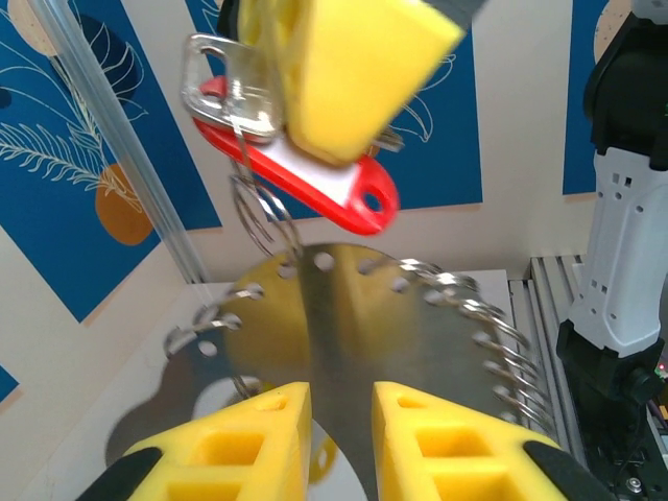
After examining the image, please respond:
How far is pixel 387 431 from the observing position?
7.0cm

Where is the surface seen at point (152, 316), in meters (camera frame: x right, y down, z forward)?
(-0.384, 0.141, 0.865)

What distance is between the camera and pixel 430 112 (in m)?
0.641

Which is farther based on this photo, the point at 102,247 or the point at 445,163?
the point at 102,247

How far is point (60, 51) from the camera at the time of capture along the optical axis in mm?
689

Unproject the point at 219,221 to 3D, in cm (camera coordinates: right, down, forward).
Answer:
(-24.7, -6.0, 88.2)

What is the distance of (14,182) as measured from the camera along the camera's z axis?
0.618m

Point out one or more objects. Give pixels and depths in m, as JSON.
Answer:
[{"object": "red key", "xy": [313, 183], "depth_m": 0.084}]

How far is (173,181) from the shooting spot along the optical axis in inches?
33.30

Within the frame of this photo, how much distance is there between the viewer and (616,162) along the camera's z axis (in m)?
0.318

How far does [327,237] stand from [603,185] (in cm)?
55.3

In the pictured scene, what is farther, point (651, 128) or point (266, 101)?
point (651, 128)

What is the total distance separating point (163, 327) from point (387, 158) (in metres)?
0.569

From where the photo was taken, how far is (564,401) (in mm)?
516

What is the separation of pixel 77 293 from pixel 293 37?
2.527 feet

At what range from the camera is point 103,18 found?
67.6cm

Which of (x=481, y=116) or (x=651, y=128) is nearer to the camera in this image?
(x=651, y=128)

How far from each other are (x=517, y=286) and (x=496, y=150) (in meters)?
0.240
